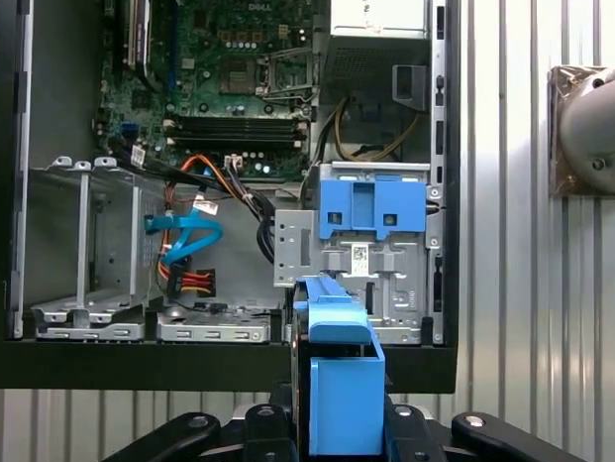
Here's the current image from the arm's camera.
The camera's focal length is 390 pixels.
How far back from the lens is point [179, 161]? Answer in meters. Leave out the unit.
0.448
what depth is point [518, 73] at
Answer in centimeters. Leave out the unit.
49.0
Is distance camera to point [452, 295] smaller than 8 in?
no
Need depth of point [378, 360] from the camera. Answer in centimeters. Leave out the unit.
11.1
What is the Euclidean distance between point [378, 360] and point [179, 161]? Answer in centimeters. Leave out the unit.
39.4
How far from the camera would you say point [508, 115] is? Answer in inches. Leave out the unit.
19.2
